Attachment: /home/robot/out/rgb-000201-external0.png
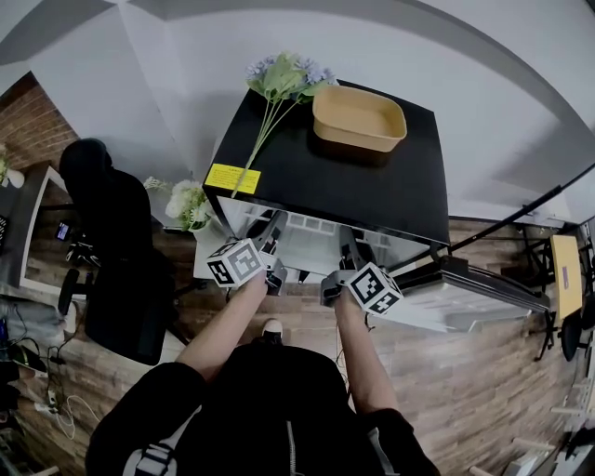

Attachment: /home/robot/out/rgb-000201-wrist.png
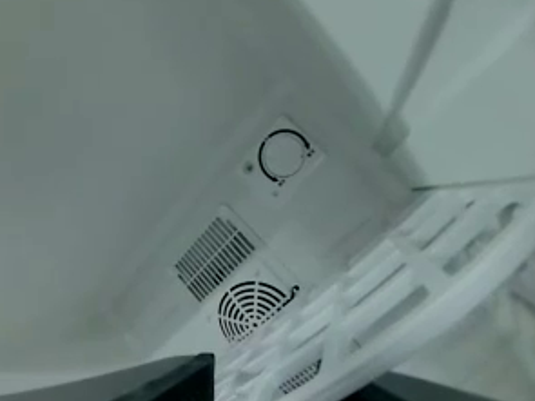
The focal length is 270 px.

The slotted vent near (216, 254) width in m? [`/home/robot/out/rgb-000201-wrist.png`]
0.048 metres, roughly.
